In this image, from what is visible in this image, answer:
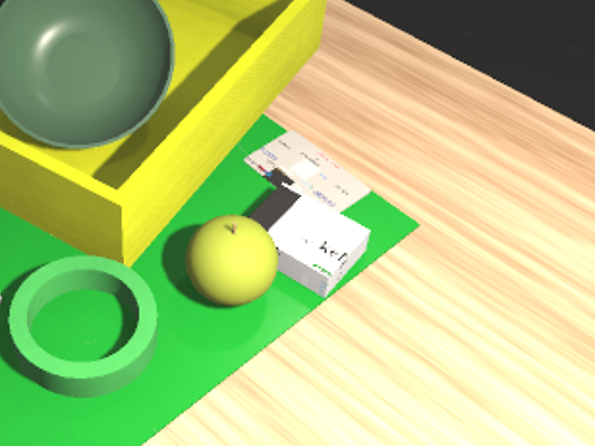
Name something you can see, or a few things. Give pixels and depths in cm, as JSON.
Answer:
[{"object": "box", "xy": [310, 238], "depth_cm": 74.8}]

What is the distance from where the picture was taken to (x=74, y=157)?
0.805 meters

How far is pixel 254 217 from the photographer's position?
0.755 m

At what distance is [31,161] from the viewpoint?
2.304 ft

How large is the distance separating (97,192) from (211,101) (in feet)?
0.393

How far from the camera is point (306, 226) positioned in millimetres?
754

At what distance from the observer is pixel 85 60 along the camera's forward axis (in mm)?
839

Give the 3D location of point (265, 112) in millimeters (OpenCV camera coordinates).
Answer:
(-26, -91, 865)

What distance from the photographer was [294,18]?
0.831 meters

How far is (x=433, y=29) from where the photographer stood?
206.2 cm

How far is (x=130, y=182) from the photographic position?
27.47 inches

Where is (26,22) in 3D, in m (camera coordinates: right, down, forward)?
(-0.219, -0.164, 0.819)
